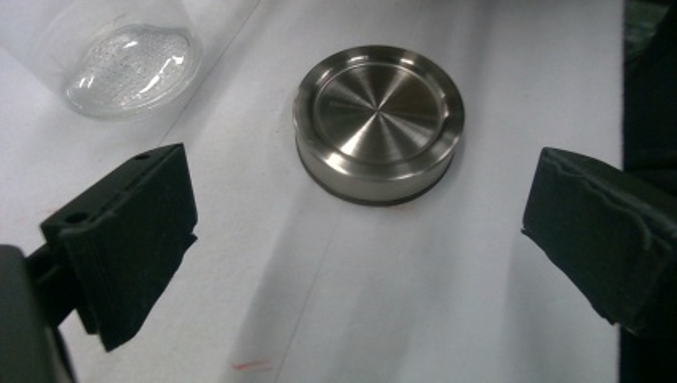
[request] Please tell me the depth of the lid at [379, 120] as seen from the camera. Roughly is fine. Tell me briefly. Not visible? Then just say n/a.
[reply] Estimated at 15 cm.
